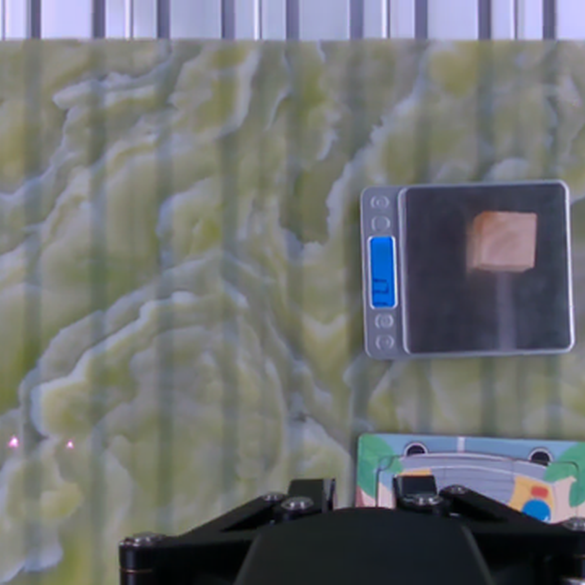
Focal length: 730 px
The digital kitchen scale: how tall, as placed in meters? 0.046 m
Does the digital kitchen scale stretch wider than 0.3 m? no
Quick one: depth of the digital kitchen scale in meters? 0.445 m
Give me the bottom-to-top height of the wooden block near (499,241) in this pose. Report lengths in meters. 0.046 m
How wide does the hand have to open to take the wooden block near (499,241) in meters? 0.036 m
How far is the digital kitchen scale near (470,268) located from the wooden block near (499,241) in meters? 0.037 m
